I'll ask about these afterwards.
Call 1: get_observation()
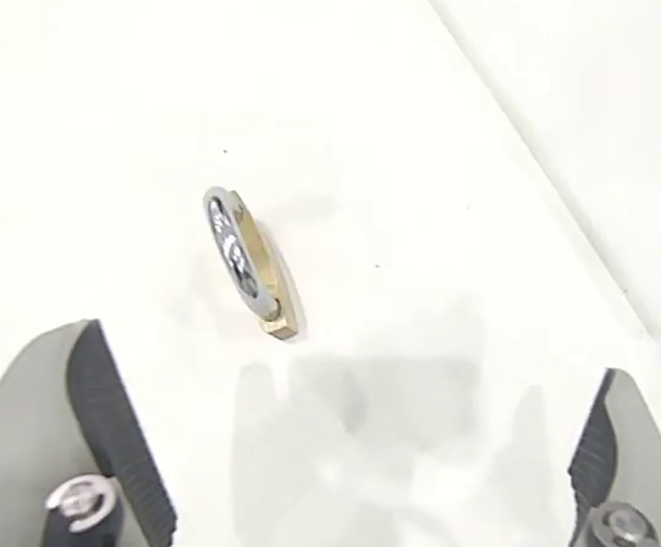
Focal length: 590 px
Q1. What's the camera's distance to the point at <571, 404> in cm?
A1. 19.8cm

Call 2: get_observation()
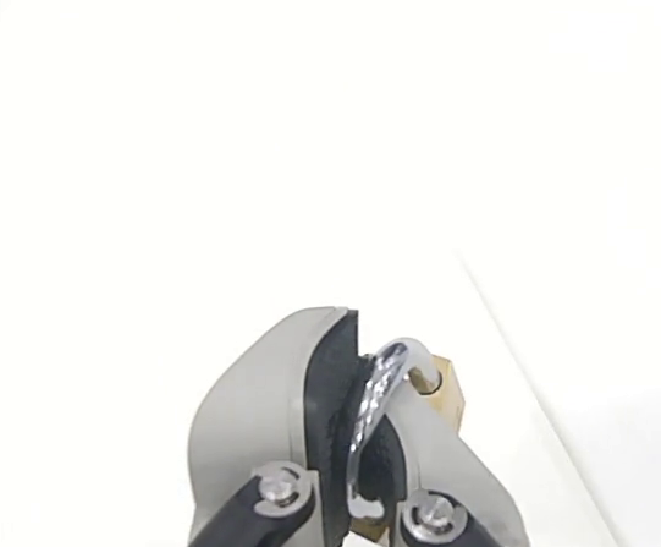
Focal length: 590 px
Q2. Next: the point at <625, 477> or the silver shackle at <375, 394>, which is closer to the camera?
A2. the silver shackle at <375, 394>

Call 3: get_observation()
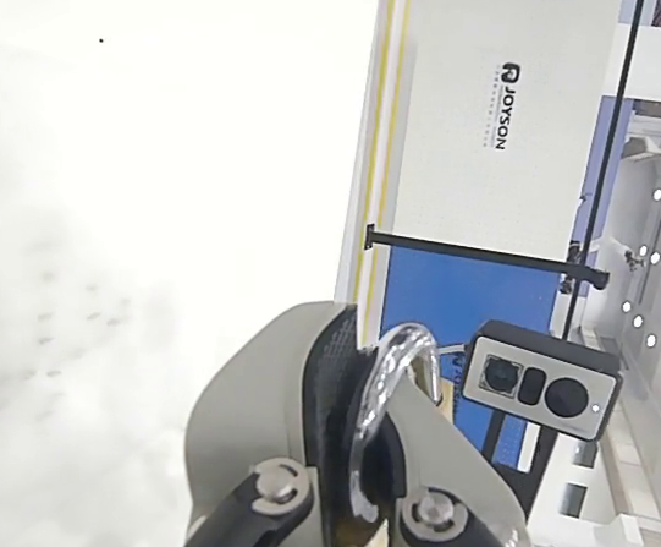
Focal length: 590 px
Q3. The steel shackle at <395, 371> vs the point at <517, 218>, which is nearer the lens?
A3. the steel shackle at <395, 371>

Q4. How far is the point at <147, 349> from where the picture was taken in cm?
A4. 33.3cm

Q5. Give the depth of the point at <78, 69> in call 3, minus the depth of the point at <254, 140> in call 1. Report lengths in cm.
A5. 3.5cm

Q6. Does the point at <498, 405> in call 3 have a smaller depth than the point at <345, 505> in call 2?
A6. no

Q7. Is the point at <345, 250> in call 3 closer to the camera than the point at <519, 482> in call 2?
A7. no

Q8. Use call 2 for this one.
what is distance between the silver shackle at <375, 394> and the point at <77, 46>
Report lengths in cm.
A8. 30.5cm

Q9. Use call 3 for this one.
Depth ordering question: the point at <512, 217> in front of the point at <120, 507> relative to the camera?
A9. no

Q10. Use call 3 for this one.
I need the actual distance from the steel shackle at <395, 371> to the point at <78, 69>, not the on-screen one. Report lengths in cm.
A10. 20.8cm

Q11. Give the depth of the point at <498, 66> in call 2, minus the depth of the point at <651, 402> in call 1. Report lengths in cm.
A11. 12.9cm

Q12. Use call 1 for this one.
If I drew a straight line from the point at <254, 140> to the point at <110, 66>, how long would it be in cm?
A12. 5.9cm

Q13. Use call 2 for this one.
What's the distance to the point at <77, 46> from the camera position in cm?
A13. 33.6cm

